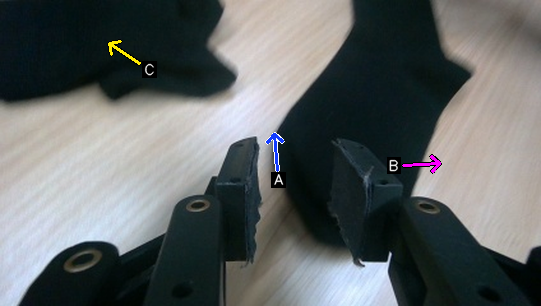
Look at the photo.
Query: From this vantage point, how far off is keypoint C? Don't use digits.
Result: Fourteen centimetres
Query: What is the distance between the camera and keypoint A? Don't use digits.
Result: Sixteen centimetres
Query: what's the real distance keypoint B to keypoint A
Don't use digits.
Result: Ten centimetres
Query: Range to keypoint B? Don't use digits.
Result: Seventeen centimetres
